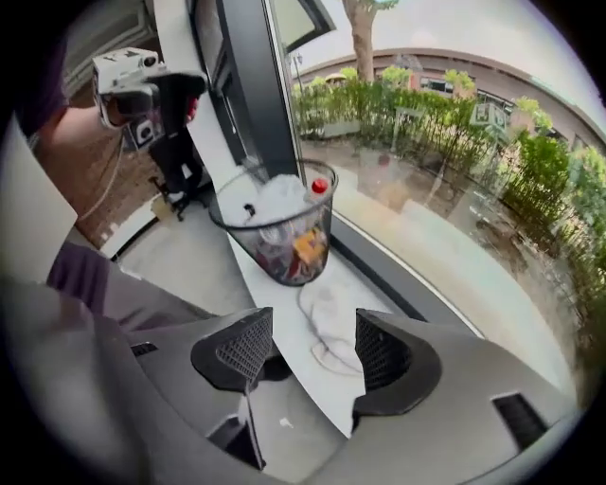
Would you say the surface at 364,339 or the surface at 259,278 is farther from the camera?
The surface at 259,278
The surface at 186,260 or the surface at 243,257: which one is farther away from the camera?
The surface at 186,260
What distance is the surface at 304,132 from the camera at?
411 mm
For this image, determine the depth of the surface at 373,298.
290 mm
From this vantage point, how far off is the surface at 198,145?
742 mm
